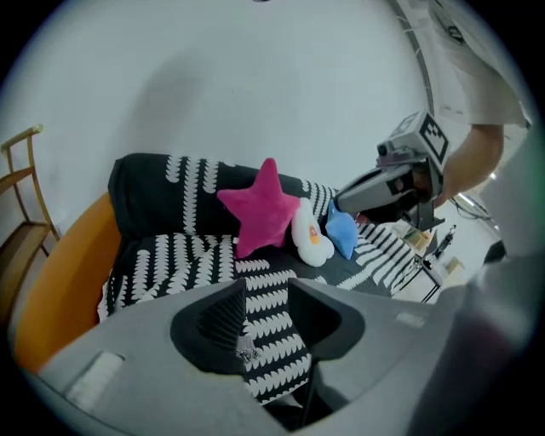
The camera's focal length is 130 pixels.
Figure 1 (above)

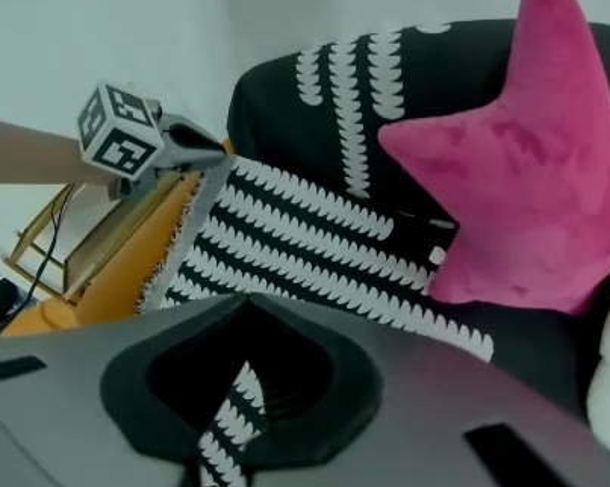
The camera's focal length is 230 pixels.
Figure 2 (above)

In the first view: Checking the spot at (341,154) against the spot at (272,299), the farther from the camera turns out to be the spot at (341,154).
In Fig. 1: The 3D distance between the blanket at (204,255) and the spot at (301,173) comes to sixty-two centimetres.
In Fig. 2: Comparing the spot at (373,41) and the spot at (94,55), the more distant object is the spot at (94,55).
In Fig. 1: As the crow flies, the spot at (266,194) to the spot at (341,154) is sixty-nine centimetres.
